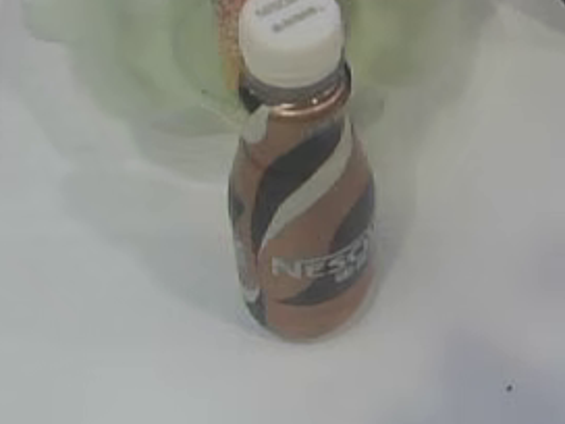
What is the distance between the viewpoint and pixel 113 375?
0.431 metres

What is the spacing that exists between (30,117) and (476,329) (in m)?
0.246

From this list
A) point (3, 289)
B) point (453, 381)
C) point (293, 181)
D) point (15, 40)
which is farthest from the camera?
point (15, 40)

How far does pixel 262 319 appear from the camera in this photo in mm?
426

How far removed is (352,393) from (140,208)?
13.7 cm

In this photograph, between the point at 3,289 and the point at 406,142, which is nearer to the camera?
the point at 3,289

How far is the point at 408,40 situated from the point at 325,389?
186 millimetres

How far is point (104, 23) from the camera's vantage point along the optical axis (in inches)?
20.49

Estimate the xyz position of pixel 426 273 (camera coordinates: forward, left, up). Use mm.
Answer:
(454, -64, -27)

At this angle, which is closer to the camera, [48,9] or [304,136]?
[304,136]

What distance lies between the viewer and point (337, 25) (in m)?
0.314

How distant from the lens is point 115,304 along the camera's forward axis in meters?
0.452

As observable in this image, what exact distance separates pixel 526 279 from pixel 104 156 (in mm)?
209

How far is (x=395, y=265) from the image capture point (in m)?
0.456

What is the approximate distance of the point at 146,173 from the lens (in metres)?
0.493

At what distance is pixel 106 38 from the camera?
0.516 meters

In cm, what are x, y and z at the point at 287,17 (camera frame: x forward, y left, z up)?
(31.4, -0.2, 5.9)
